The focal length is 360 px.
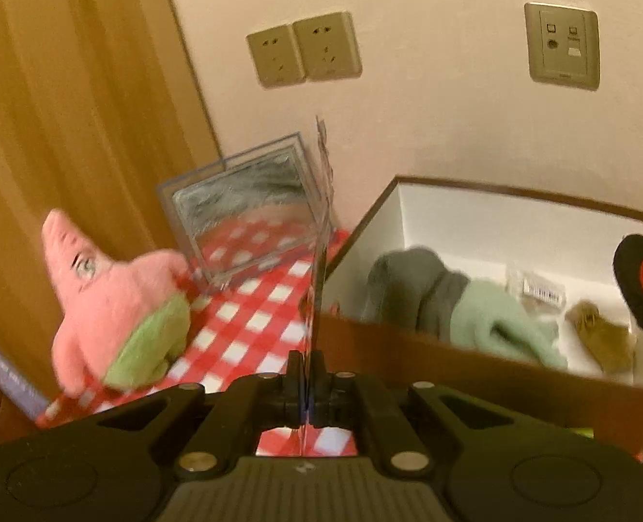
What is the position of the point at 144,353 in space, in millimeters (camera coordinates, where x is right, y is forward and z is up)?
(-203, 370, -106)

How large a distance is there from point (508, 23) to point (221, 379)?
0.522 meters

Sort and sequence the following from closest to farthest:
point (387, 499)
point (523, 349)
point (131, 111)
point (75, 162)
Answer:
point (387, 499) → point (523, 349) → point (75, 162) → point (131, 111)

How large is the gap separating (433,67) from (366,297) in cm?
28.7

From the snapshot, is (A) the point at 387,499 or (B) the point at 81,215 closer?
(A) the point at 387,499

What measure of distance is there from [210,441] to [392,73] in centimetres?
44.7

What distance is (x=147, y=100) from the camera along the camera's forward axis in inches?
18.91

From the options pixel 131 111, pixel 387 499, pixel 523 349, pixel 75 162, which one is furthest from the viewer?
pixel 131 111

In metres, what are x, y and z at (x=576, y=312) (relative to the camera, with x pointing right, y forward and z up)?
(0.296, 0.337, -0.057)

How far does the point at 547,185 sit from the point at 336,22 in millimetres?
331

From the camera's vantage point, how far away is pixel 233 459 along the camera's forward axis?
2.40 inches

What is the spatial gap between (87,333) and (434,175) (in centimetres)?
47.5

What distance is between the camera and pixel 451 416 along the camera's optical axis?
7.4 cm

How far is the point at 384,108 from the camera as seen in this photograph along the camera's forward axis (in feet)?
1.438

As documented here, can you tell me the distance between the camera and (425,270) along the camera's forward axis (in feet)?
1.231

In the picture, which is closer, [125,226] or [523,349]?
[523,349]

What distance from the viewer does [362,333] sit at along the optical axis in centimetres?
27.3

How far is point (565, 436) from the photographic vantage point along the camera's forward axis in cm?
5.8

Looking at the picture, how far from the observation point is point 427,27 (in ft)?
1.118

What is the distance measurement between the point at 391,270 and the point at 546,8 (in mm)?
338

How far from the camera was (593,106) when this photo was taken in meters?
0.289

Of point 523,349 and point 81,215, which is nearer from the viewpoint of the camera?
point 523,349

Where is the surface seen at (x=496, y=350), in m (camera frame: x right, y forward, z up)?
(0.149, 0.274, -0.074)
